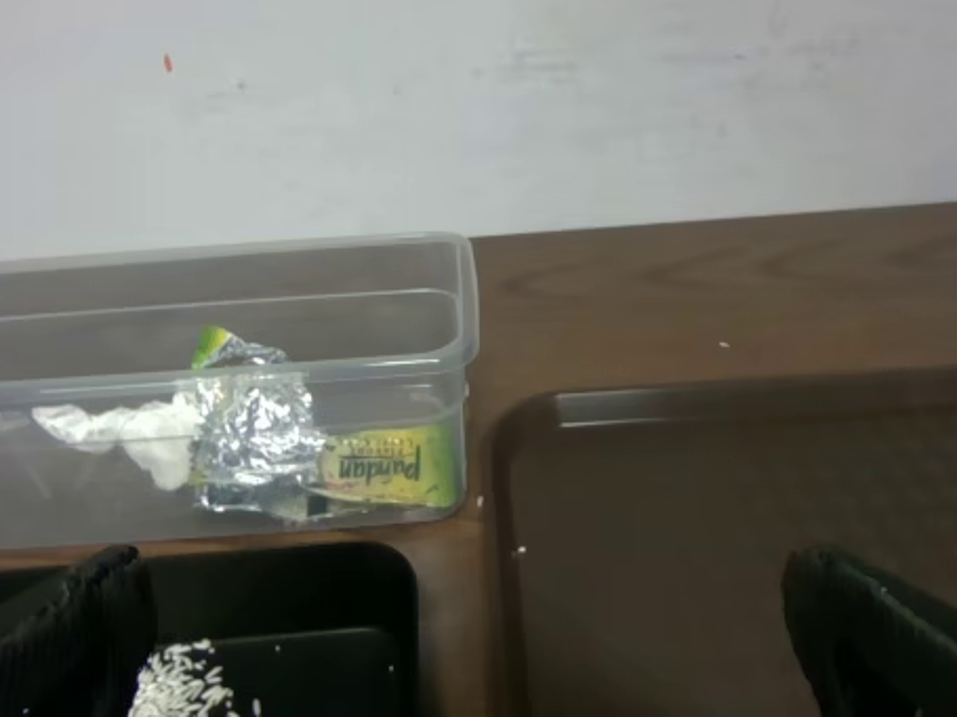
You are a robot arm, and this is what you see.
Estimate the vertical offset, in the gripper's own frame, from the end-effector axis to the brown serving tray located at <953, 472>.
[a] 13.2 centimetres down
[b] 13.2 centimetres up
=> [a]
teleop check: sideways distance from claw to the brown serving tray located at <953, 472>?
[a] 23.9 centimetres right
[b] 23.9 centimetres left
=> [a]
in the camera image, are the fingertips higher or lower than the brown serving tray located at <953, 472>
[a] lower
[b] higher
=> [a]
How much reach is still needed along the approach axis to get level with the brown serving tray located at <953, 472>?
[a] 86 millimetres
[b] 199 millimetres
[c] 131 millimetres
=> [b]
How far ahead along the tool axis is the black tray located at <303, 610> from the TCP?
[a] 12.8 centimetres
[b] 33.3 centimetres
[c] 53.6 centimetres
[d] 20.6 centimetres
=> [a]
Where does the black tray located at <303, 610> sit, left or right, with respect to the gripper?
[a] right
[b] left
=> [b]
